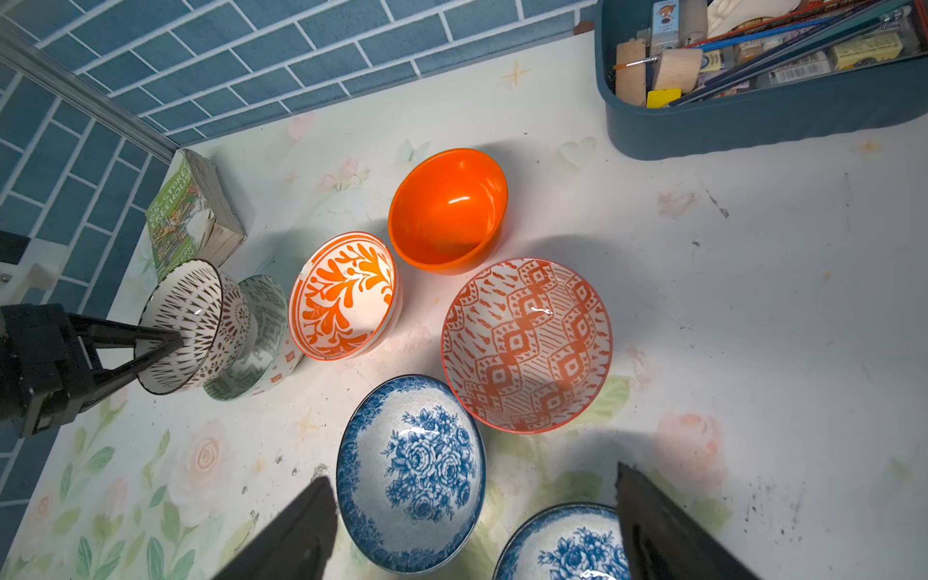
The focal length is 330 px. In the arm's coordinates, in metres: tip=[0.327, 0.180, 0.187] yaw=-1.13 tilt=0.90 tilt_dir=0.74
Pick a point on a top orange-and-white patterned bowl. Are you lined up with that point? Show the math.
Top orange-and-white patterned bowl: pixel (346, 297)
Going straight down, the gripper lands at: (550, 457)
Gap right in the image ≈ -0.189 m
Gap up in the image ≈ 0.137 m
Image right, in the arm's axes = (cos(yaw), sin(yaw)) = (cos(-1.13), sin(-1.13)) = (0.427, -0.904)
Image up, in the arm's axes = (-sin(yaw), cos(yaw)) = (0.904, 0.427)
Move = gap right × image right + gap up × image up = -0.189 × (0.427, -0.904) + 0.137 × (0.904, 0.427) = (0.043, 0.229) m
New position = tip + move = (0.327, 0.180) + (0.043, 0.229) = (0.370, 0.409) m
Length of the move = √(0.043² + 0.229²) = 0.233 m
Lined up (within 0.02 m)? 0.233 ≥ 0.02, so no
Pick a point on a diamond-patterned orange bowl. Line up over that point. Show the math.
Diamond-patterned orange bowl: pixel (527, 333)
Going straight down, the gripper lands at: (550, 457)
Gap right in the image ≈ -0.010 m
Gap up in the image ≈ 0.090 m
Image right, in the arm's axes = (cos(yaw), sin(yaw)) = (cos(-1.13), sin(-1.13)) = (0.427, -0.904)
Image up, in the arm's axes = (-sin(yaw), cos(yaw)) = (0.904, 0.427)
Move = gap right × image right + gap up × image up = -0.010 × (0.427, -0.904) + 0.090 × (0.904, 0.427) = (0.077, 0.047) m
New position = tip + move = (0.327, 0.180) + (0.077, 0.047) = (0.404, 0.227) m
Length of the move = √(0.077² + 0.047²) = 0.090 m
Already lined up (within 0.02 m)? 0.090 ≥ 0.02, so no
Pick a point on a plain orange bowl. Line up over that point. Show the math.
Plain orange bowl: pixel (452, 196)
Going straight down, the gripper lands at: (550, 457)
Gap right in the image ≈ -0.071 m
Gap up in the image ≈ 0.220 m
Image right, in the arm's axes = (cos(yaw), sin(yaw)) = (cos(-1.13), sin(-1.13)) = (0.427, -0.904)
Image up, in the arm's axes = (-sin(yaw), cos(yaw)) = (0.904, 0.427)
Move = gap right × image right + gap up × image up = -0.071 × (0.427, -0.904) + 0.220 × (0.904, 0.427) = (0.169, 0.158) m
New position = tip + move = (0.327, 0.180) + (0.169, 0.158) = (0.496, 0.338) m
Length of the move = √(0.169² + 0.158²) = 0.231 m
Already lined up (within 0.02 m)? 0.231 ≥ 0.02, so no
